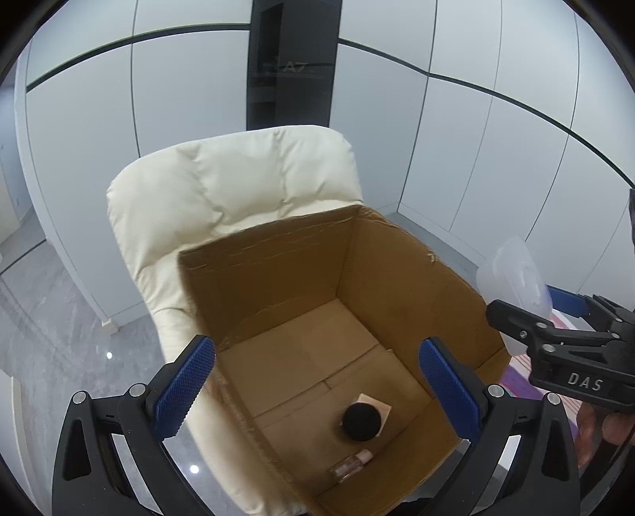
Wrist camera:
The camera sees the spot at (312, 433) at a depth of 29.8 cm.
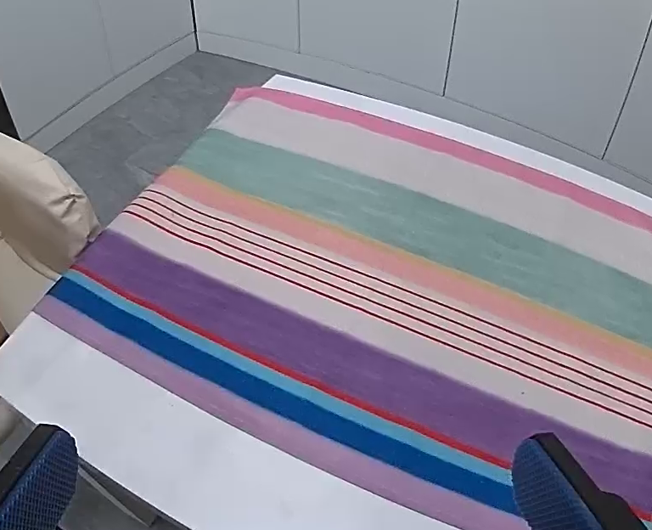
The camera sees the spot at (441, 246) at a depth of 49.4 cm.
